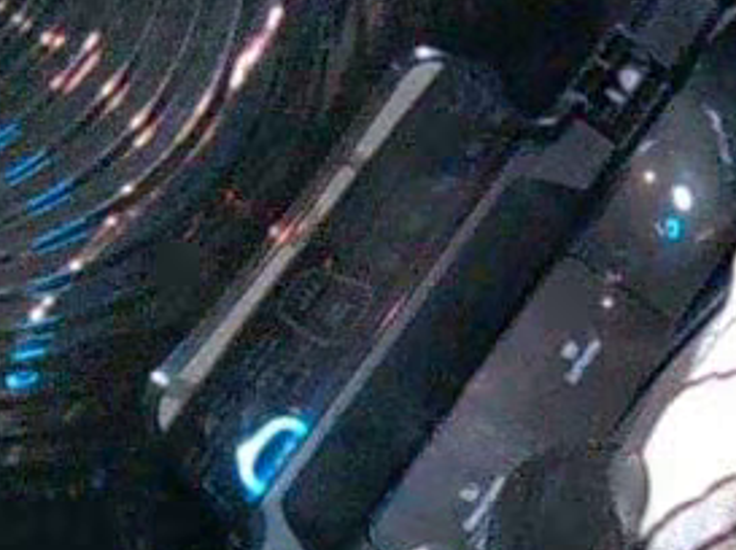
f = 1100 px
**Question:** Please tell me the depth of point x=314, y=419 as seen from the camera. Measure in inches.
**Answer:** 17.0 inches.

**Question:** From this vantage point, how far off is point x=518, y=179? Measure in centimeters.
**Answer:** Roughly 44.3 centimeters.

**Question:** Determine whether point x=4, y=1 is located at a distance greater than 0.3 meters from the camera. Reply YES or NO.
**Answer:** YES

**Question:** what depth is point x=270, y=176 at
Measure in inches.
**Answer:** 18.3 inches from the camera.

